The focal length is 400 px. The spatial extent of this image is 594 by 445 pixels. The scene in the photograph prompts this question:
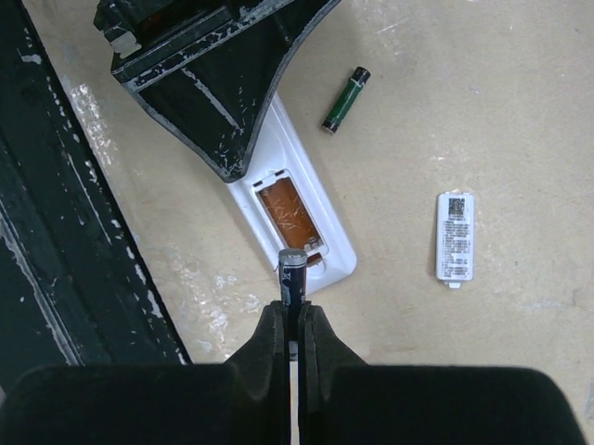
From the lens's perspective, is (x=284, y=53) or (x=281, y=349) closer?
(x=281, y=349)

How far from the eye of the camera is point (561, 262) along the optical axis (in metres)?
0.27

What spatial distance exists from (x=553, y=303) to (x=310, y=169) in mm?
191

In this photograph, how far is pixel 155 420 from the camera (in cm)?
3.1

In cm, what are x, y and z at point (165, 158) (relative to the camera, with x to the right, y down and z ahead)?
(-8.2, -4.0, 25.4)

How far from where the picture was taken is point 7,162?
24.9cm

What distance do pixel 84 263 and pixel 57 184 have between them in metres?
0.05

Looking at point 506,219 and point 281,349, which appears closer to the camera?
point 281,349

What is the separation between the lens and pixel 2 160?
0.815ft

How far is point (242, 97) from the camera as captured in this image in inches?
6.99

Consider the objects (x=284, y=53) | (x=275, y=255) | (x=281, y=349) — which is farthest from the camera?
(x=275, y=255)

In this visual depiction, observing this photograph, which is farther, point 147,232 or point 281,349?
point 147,232

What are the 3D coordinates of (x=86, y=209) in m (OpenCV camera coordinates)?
(-0.132, -0.008, 0.253)

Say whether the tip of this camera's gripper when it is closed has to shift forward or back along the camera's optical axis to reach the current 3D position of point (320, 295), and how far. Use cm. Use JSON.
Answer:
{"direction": "forward", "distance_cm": 11.7}

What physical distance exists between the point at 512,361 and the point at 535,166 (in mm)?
133

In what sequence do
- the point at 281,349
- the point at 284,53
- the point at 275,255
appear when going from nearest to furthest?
1. the point at 281,349
2. the point at 284,53
3. the point at 275,255

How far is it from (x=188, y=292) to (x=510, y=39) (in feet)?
0.86

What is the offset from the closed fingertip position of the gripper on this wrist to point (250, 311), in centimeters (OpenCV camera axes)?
(-3.1, 3.0, 11.6)

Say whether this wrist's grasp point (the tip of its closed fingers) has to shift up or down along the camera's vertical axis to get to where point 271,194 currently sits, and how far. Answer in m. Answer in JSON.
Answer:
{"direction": "up", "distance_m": 0.045}

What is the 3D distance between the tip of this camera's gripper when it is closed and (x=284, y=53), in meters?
0.10

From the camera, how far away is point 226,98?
0.18m

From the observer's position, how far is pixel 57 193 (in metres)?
0.25

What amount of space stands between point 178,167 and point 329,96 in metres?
0.10

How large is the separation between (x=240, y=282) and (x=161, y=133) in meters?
0.11

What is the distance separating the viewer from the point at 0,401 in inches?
10.05

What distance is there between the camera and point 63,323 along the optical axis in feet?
0.84

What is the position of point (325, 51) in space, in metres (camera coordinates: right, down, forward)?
(0.018, -0.106, 0.251)
